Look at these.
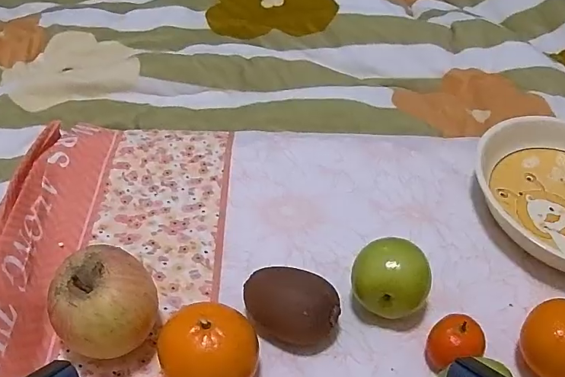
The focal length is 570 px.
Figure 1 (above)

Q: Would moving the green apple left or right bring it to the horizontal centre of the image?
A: left
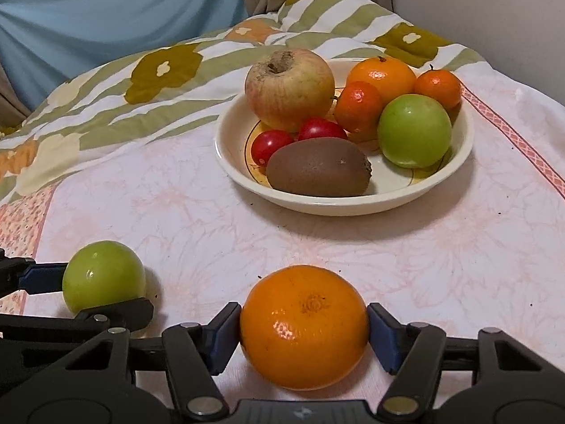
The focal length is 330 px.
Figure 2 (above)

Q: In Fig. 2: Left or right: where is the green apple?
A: right
